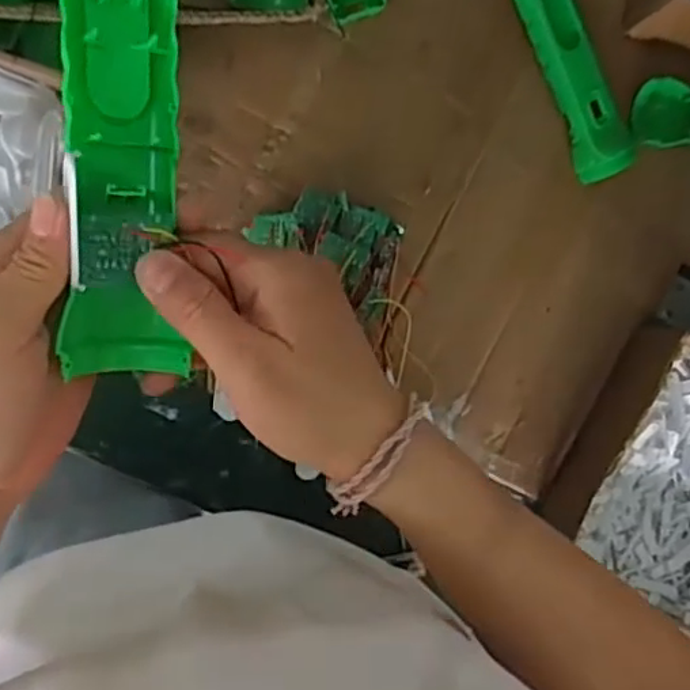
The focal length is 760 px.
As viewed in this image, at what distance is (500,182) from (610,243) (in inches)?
4.12

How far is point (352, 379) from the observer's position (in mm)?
283

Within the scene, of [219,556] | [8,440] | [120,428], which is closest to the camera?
[8,440]

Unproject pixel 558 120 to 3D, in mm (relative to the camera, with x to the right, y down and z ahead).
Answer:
(170, -179, 612)

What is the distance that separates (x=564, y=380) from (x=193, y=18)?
393 millimetres

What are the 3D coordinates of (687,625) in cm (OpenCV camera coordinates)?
(27.8, 22.8, 62.4)

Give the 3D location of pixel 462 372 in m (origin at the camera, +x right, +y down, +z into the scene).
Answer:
(0.094, 0.023, 0.613)

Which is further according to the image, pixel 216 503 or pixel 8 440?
pixel 216 503

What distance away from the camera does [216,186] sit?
57.2cm

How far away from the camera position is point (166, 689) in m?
0.247

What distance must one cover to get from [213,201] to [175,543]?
11.28 inches

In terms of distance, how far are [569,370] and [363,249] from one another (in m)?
0.208

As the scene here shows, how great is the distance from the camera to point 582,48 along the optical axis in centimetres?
59.3

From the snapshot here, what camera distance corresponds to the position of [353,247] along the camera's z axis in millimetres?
548

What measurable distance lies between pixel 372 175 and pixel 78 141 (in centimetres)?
34.8

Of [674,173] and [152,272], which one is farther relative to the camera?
[674,173]

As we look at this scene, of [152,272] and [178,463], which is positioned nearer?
[152,272]

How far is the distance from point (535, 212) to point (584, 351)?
0.120 meters

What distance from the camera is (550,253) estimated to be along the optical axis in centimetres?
62.4

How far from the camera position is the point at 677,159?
0.612 m

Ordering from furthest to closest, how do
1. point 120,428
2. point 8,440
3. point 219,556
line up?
point 120,428
point 219,556
point 8,440

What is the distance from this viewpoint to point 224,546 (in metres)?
0.366

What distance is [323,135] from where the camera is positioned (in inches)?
22.95
